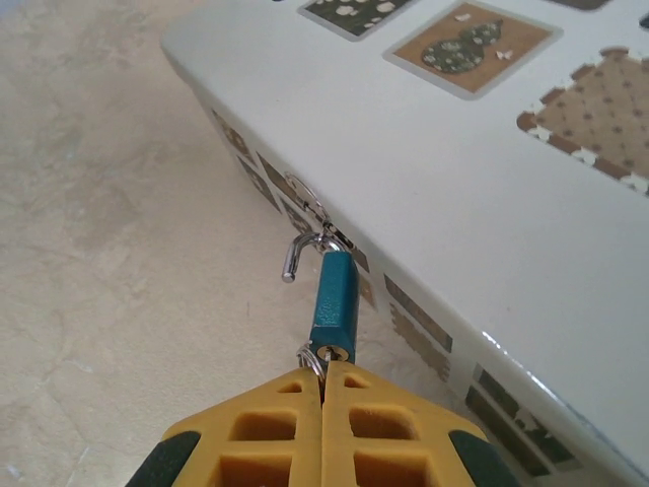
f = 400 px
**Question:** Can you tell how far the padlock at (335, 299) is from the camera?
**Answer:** In camera coordinates, the padlock at (335, 299) has a depth of 9.7 centimetres.

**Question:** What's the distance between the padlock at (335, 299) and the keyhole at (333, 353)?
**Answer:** The actual distance between the padlock at (335, 299) and the keyhole at (333, 353) is close to 1.3 centimetres.

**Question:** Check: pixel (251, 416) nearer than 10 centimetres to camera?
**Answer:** yes

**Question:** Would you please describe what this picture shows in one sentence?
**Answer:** A yellow gripper reaches toward an open teal padlock hanging from a metal latch on a white box decorated with brown and green patterned pictures, above a beige surface.

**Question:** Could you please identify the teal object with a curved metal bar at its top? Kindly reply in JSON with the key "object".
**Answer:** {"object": "padlock"}

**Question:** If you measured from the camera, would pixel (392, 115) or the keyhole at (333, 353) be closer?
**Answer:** In the depth comparison of pixel (392, 115) and the keyhole at (333, 353), the closer one is the keyhole at (333, 353).

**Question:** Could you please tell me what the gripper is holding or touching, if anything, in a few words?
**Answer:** A small silvery metal ring

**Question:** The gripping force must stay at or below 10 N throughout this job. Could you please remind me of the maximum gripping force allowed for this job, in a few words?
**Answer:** 10 N

